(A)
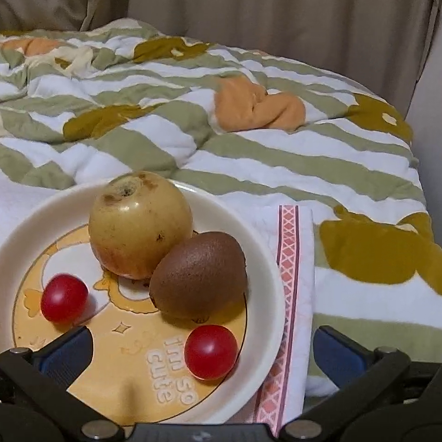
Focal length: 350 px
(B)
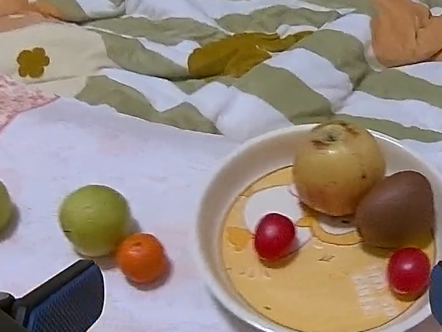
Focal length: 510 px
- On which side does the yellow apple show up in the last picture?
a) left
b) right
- b)
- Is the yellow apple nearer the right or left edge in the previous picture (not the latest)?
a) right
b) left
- b)
